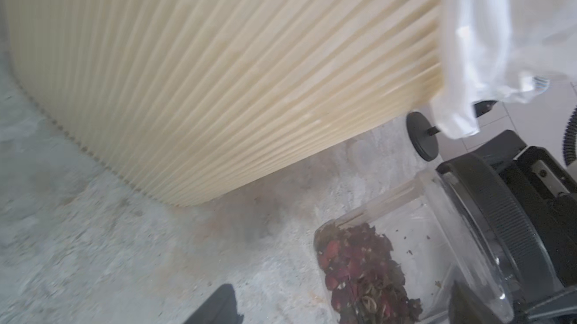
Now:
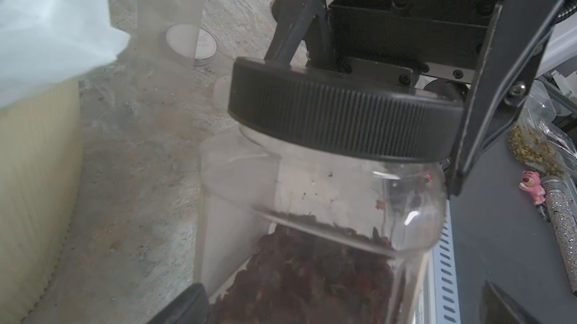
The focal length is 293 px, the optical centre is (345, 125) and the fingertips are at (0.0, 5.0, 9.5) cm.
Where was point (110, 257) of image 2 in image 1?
[251, 205]
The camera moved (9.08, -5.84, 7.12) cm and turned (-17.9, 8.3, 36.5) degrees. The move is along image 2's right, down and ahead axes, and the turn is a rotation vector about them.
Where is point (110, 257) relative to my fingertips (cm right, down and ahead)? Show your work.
Match in image 1: (251, 205)
Lens distortion: small
Without the rotation = (251, 205) rotated by (17.9, -8.3, -36.5) degrees = (250, 171)
Parallax in x = 250 − 110 = 140 px
Pixels from centre = 250 − 345 = -95 px
Depth = (focal length × move right − pixels from centre × move ahead) ÷ parallax = (293 × 9.08 − (-95) × 7.12) ÷ 140 = (2660.44 − (-676.4)) ÷ 140 = 3336.84 ÷ 140 = 23.8 cm
Right of the camera ≈ -19.0 cm
Down from the camera ≈ 10.0 cm
Offset = (right, down, depth) − fingertips = (-19.0, 10.0, 23.8) − (0.0, 5.0, 9.5) = (-19.0, 5.0, 14.3) cm
Between the fingers? no
